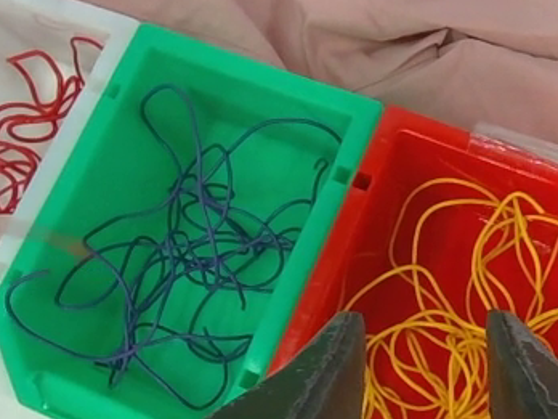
- Please compute the straight-line distance between pixel [20, 29] and pixel [204, 146]. [mm] Number only.
= 109
- Estimate the distance that separates pixel [318, 365] and pixel [531, 148]. [mm] Number only.
= 247
- Roughly how far is pixel [521, 400] from pixel [68, 217] in the actual scene (mm)? Number only.
= 265
- 900 mm: is pixel [20, 29] farther than that from the camera? Reply YES or NO.
= NO.
- Please tell me the depth of pixel [204, 146] as seen from the camera. [mm] Number only.
= 381
- Looking at this photo, what's the depth of pixel [521, 400] (mm)? Number only.
= 89
- I need to know: is pixel [68, 217] over 500 mm from the camera? Reply YES or NO.
= NO.
